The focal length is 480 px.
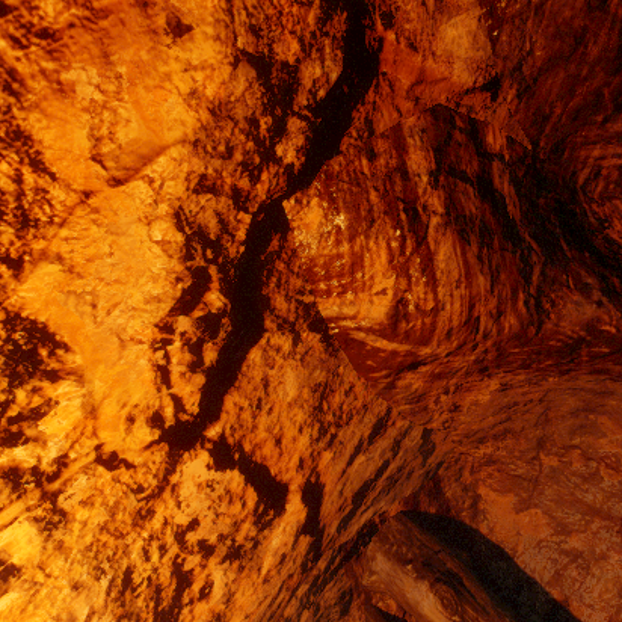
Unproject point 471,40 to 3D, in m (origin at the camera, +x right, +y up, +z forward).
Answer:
(0.45, 0.77, 1.26)

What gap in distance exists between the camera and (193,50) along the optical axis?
0.91 meters

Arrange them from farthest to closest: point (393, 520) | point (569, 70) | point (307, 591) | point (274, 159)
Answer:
point (393, 520) > point (307, 591) > point (569, 70) > point (274, 159)

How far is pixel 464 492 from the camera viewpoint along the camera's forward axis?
2.65 meters

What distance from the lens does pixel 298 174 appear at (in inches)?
47.5

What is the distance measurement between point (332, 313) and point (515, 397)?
112 cm

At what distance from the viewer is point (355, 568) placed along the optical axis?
253cm

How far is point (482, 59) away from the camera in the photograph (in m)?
1.31

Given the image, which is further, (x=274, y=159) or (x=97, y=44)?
(x=274, y=159)

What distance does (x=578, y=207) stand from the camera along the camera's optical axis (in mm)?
1777

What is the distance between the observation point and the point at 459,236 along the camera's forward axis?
1465mm

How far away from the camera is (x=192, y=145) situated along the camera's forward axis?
40.5 inches

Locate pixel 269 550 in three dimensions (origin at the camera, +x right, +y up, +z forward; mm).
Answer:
(-137, -860, 1863)

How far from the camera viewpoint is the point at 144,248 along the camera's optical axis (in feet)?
3.60

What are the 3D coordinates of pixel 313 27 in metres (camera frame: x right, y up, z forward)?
(0.01, 0.61, 1.00)

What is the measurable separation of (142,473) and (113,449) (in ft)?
0.41

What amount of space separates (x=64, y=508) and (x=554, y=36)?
72.0 inches

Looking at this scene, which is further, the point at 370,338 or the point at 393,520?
the point at 393,520

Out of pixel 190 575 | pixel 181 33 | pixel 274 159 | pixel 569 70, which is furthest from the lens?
pixel 190 575

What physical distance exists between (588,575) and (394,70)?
251 cm

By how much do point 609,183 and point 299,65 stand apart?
56.6 inches

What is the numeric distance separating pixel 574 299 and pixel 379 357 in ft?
2.44

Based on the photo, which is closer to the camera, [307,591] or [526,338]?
[526,338]
